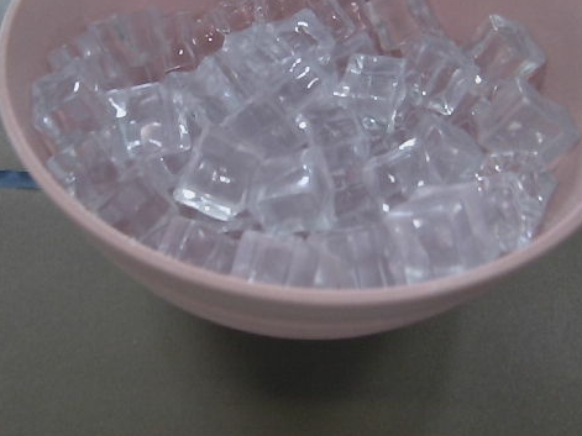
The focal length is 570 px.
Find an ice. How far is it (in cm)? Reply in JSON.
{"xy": [399, 14], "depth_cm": 25.1}
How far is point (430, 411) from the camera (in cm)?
20.8
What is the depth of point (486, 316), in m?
0.23
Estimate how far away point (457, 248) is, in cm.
16.3
